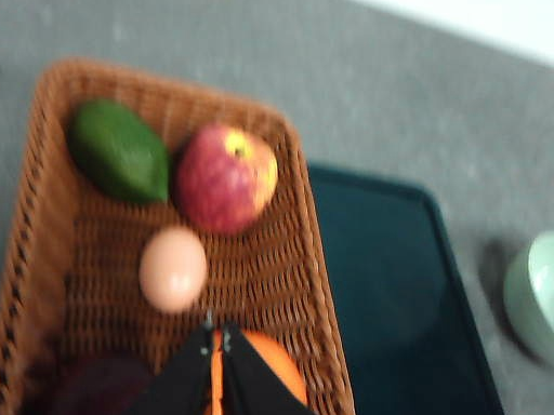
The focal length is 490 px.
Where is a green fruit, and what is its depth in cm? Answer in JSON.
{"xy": [119, 150], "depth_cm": 32.1}
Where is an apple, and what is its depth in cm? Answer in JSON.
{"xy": [226, 175], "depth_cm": 32.2}
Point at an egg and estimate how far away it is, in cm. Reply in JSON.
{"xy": [173, 269], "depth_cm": 30.3}
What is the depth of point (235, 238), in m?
0.383
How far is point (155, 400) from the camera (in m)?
0.088
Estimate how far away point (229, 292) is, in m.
0.359
